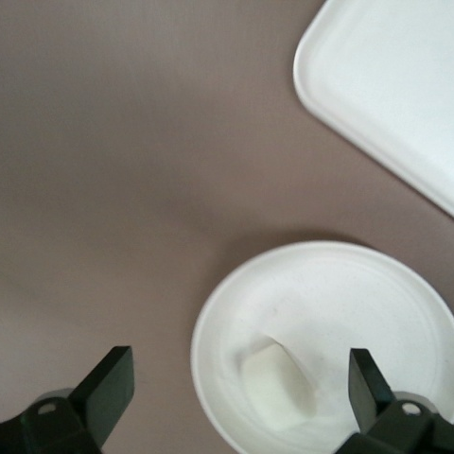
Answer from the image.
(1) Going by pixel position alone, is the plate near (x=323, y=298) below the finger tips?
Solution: no
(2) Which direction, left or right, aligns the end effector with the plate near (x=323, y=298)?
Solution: right
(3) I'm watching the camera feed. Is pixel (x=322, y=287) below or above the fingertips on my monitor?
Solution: above
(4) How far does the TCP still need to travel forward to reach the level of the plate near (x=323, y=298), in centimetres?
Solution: 10.9 centimetres
